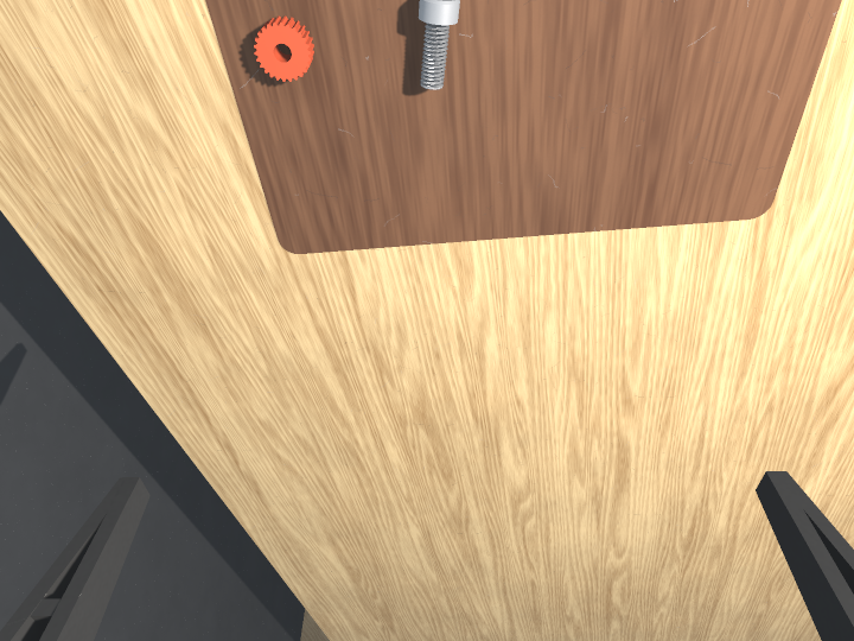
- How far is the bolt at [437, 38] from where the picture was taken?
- Roughly 0.274 metres
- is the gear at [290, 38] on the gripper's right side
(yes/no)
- No
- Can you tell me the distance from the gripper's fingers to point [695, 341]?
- Roughly 0.376 metres
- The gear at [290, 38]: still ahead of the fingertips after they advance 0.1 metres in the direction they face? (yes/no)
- Yes
